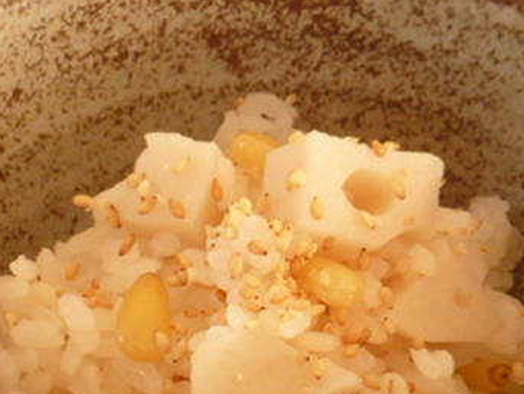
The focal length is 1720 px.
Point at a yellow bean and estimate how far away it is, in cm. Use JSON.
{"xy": [145, 319], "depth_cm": 21.0}
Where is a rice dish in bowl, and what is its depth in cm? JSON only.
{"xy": [278, 357], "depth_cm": 20.4}
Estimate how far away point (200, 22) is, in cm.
23.8
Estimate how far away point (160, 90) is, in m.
0.24
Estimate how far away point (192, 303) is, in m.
0.22
